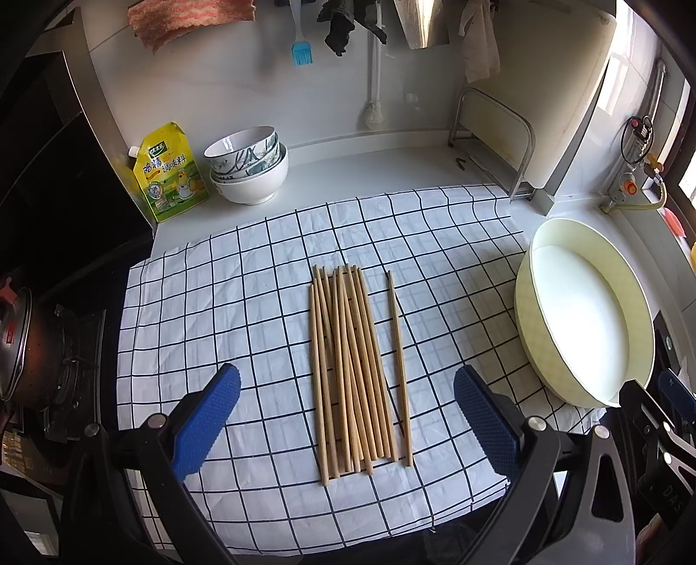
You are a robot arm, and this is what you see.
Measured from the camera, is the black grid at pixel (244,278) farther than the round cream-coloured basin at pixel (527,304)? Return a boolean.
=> true
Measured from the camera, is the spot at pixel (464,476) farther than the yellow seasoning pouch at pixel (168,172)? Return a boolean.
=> false
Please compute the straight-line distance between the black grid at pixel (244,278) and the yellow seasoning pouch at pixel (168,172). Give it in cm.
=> approximately 28 cm
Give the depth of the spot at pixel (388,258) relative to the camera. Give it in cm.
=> approximately 36 cm
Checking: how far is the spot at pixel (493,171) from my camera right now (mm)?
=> approximately 435 mm
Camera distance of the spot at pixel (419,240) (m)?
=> approximately 0.37 m
